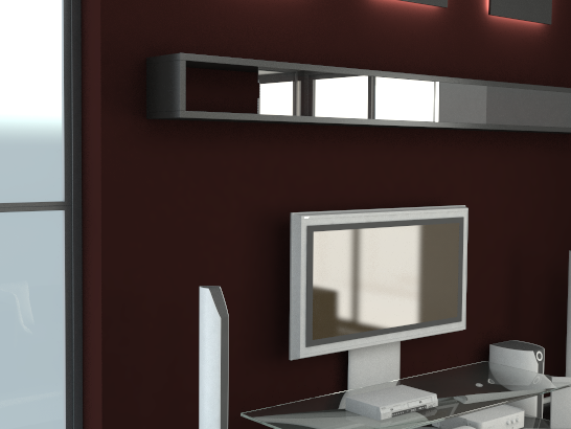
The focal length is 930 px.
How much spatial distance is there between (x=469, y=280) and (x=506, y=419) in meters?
1.01

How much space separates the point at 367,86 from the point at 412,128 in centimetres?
71

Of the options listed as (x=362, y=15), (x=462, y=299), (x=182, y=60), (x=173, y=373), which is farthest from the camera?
(x=462, y=299)

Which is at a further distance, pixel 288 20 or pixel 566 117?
pixel 566 117

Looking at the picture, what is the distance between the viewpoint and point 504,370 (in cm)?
597

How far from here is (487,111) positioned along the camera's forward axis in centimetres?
577

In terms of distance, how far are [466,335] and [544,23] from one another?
2260 mm

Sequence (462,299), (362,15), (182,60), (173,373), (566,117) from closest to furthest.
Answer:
(182,60) → (173,373) → (362,15) → (462,299) → (566,117)

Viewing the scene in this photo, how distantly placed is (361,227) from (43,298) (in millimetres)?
1808

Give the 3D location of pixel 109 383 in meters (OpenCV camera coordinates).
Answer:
(-0.86, 0.82, 4.55)

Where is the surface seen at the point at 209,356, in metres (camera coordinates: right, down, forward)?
(-0.37, 0.68, 4.48)

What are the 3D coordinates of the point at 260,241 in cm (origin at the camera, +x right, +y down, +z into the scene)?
(-13, 15, 509)

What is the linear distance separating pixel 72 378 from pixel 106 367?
237 millimetres

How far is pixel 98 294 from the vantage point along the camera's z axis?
14.8ft

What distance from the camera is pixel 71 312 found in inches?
182

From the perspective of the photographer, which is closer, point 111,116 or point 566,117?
point 111,116

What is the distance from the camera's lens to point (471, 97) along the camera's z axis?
5.66 m

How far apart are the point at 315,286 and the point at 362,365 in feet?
2.39

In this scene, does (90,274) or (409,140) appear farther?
(409,140)

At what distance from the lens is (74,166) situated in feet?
15.0

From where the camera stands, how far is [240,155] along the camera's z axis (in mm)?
4961

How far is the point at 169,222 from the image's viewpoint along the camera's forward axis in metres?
4.71

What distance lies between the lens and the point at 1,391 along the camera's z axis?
4.43m
